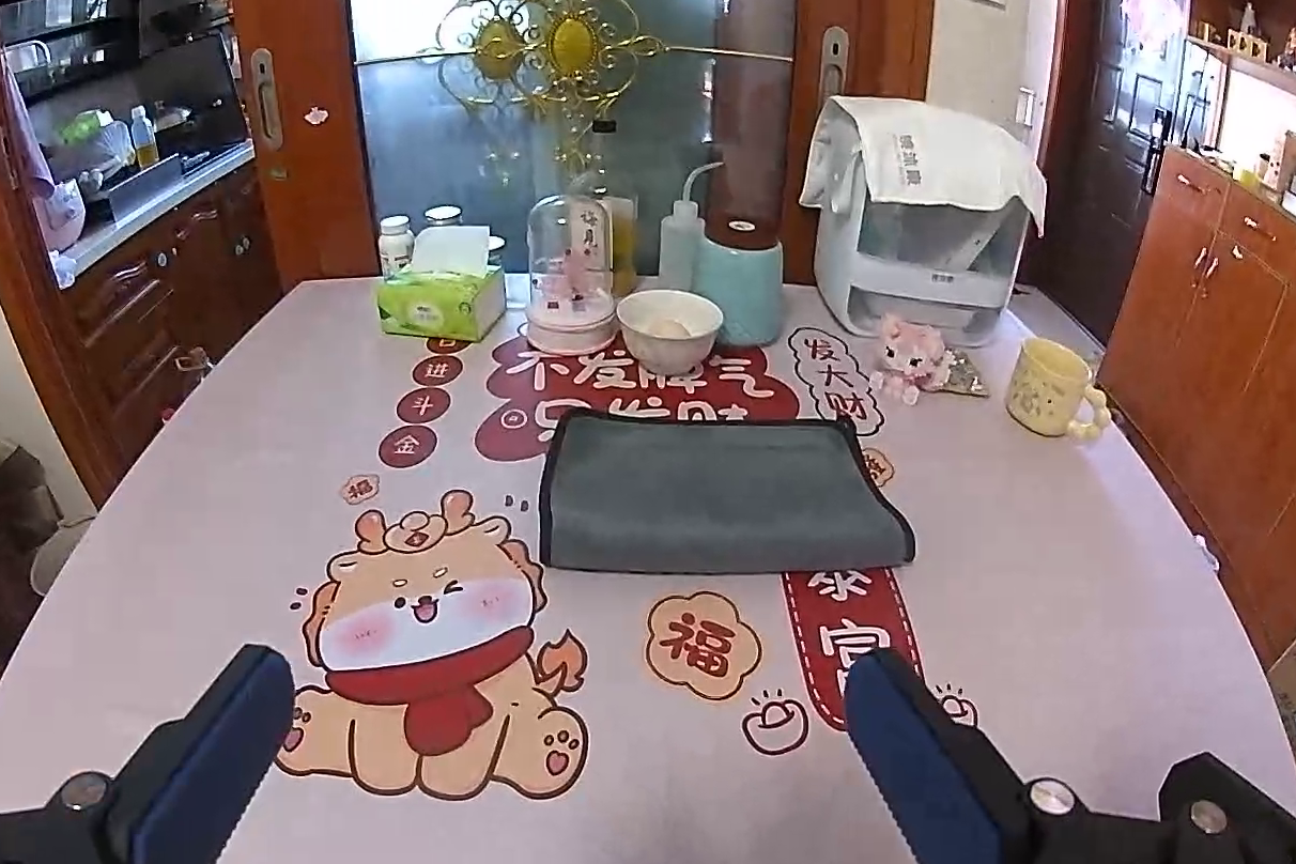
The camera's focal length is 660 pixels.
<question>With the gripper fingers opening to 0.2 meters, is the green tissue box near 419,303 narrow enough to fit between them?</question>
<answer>Yes</answer>
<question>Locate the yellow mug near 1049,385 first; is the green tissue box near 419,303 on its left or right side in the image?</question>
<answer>Left</answer>
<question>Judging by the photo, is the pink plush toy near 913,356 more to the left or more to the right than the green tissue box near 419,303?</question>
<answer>Right</answer>
